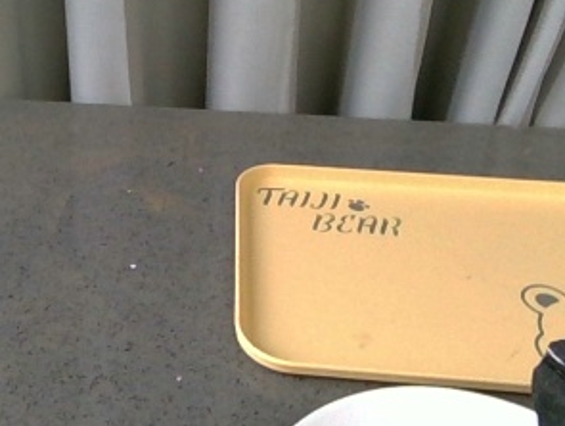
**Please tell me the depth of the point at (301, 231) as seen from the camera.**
About 57.1 centimeters.

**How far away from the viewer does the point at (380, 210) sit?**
About 60.7 centimeters.

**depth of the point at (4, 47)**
About 68.7 centimeters.

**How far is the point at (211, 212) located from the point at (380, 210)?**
About 12.9 centimeters.

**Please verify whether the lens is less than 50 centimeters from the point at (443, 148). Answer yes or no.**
No.

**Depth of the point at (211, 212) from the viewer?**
About 58.9 centimeters.

